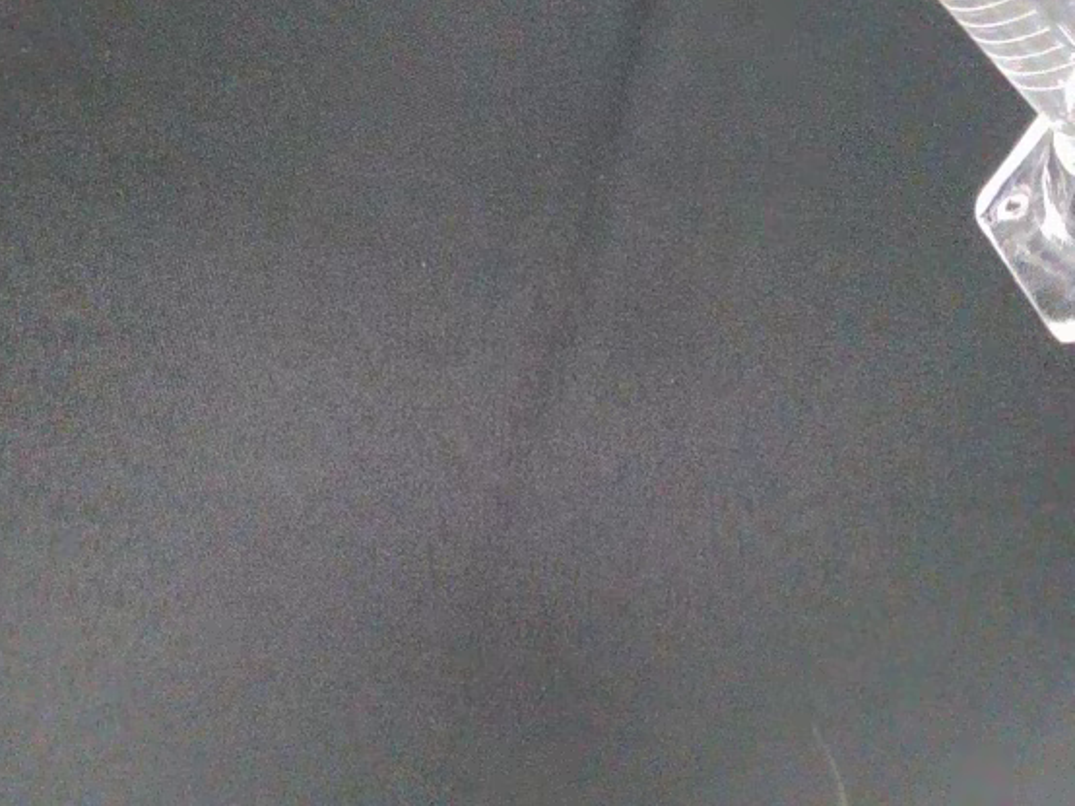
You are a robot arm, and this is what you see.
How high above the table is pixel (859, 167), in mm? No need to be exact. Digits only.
0

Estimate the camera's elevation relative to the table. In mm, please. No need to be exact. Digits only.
268

